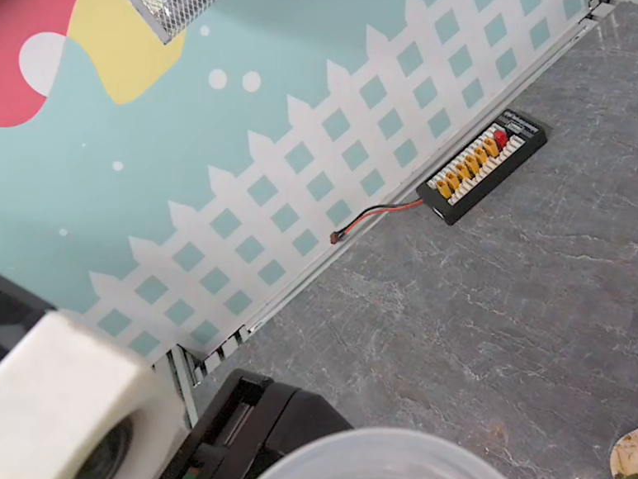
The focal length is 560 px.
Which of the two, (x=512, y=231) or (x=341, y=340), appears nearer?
(x=512, y=231)

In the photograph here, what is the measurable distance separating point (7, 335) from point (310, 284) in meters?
0.605

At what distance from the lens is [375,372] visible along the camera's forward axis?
0.557 metres

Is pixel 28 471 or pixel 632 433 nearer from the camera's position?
pixel 28 471

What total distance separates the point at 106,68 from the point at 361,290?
0.339 meters

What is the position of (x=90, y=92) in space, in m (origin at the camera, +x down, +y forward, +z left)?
(-0.136, 0.602, 0.227)

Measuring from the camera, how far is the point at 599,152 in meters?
0.569

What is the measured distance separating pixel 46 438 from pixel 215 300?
2.264 ft

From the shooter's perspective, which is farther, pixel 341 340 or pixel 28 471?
pixel 341 340

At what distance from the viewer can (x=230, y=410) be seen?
16.8 cm

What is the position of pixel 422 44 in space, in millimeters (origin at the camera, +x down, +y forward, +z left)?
(-229, 721, -136)

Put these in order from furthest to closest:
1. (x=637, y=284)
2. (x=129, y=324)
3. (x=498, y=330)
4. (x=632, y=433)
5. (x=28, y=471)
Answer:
(x=129, y=324)
(x=498, y=330)
(x=637, y=284)
(x=632, y=433)
(x=28, y=471)

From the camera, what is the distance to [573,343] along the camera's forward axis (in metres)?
0.458

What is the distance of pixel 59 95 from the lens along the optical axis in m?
0.594

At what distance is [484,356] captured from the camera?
498mm

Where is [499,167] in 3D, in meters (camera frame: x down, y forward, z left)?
(-0.074, 0.615, -0.206)

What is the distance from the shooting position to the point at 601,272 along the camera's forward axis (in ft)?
1.592

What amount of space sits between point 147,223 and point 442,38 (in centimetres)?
42.8

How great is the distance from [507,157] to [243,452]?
540 millimetres

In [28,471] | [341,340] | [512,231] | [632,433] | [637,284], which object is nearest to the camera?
[28,471]

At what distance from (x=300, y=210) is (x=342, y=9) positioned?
23.4 centimetres

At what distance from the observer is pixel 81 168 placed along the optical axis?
2.065 feet

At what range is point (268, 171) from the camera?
2.340 feet
